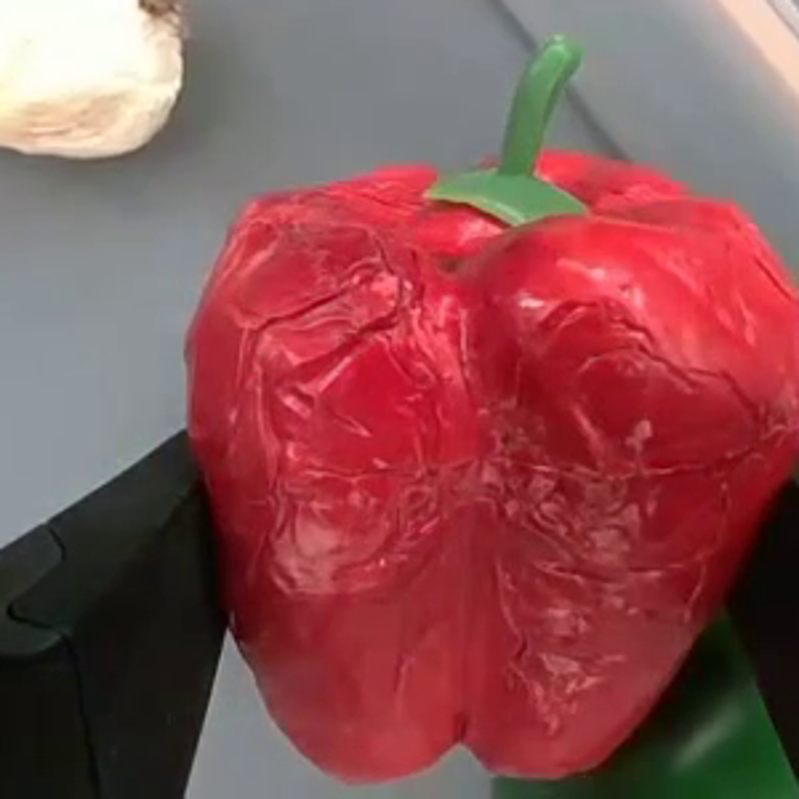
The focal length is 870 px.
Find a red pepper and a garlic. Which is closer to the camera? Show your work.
Red pepper: pixel (496, 470), depth ≈ 7.8 cm
Garlic: pixel (43, 46), depth ≈ 15.0 cm
Comparison: 7.8 < 15.0
Answer: red pepper
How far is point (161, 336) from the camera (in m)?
0.179
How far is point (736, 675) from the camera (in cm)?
10.4
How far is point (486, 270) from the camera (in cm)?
7.7
